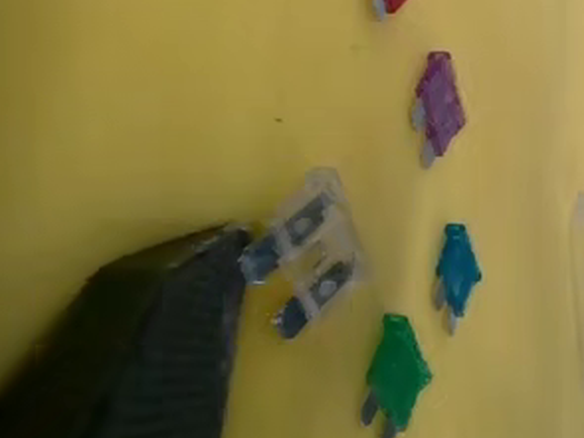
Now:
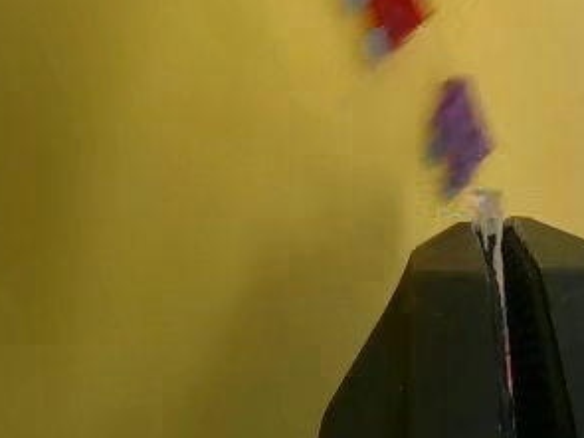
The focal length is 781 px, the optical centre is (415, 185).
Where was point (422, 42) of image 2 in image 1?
[415, 11]
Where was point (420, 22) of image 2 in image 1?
out of view
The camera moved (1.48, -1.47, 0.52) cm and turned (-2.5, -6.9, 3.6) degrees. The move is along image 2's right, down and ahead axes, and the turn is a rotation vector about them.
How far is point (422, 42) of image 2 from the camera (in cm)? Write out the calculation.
Match in image 1: (415, 11)
Lens distortion: small
Without the rotation = (415, 11) rotated by (2.5, 6.9, -3.6) degrees = (498, -29)
Shift in x = 498 - 422 = 76 px
Pixels from centre = 498 - 415 = 83 px
Depth = (focal length × move right - pixels from centre × move ahead) / shift = (781 × 1.48 - 83 × 0.52) / 76 = (1155.88 - 43.16) / 76 = 1112.72 / 76 = 14.6 cm
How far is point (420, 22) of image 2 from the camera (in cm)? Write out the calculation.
Match in image 1: out of view, so can't triangulate
Estimated depth ≈ 14.4 cm
